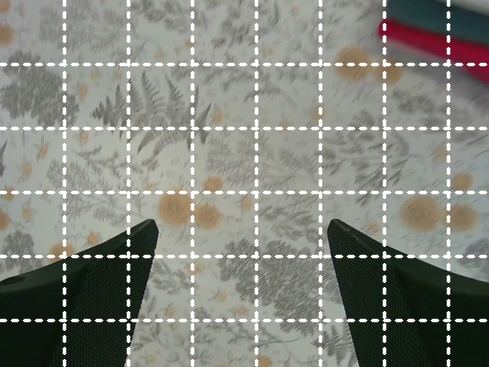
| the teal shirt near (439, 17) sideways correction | Right: 16.4cm. |
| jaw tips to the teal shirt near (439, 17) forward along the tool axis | 18.8cm. |
